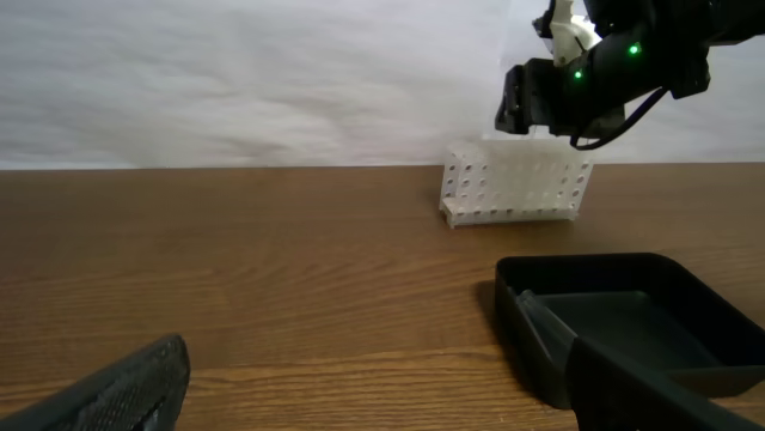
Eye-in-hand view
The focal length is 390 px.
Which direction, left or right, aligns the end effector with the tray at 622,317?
right
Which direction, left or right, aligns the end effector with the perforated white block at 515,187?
right
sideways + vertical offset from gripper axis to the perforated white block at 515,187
Go 16.4 cm right and 10.5 cm down.
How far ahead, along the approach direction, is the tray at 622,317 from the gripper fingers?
Looks like 21.4 cm.
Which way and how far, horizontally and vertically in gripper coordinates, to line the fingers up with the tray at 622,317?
You'd move 22.5 cm right and 16.9 cm down.
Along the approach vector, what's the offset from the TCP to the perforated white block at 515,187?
I'd say 37.9 cm.
